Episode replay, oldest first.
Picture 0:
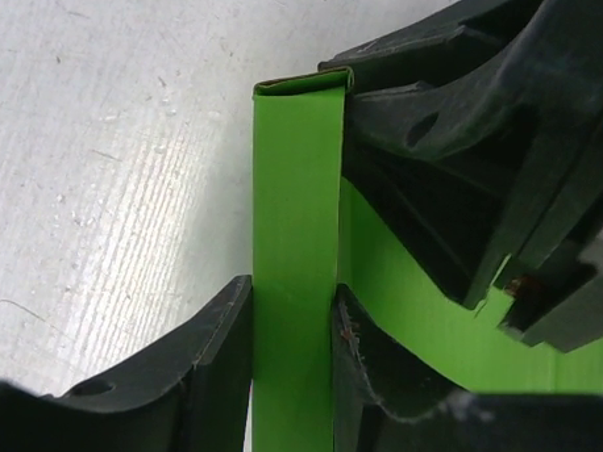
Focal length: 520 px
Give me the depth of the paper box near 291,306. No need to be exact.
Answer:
131mm
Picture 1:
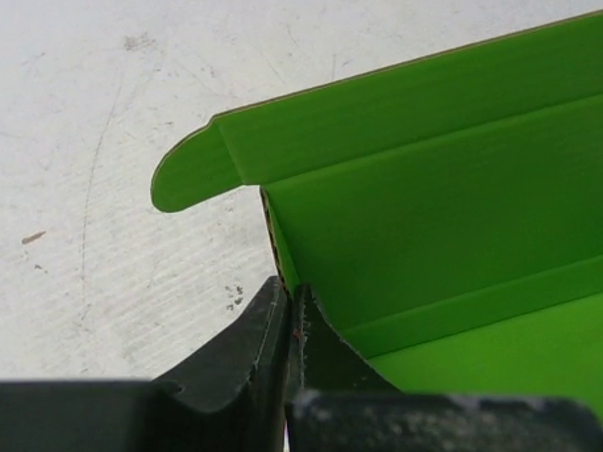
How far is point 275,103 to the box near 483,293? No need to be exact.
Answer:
110mm
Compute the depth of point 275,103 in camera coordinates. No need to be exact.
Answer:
111mm
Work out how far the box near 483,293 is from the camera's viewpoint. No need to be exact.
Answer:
180mm
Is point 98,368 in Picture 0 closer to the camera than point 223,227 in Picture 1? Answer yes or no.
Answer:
Yes
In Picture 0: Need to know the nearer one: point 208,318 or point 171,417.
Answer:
Point 171,417
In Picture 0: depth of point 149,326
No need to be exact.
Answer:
208mm
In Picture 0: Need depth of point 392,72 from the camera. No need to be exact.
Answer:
140mm
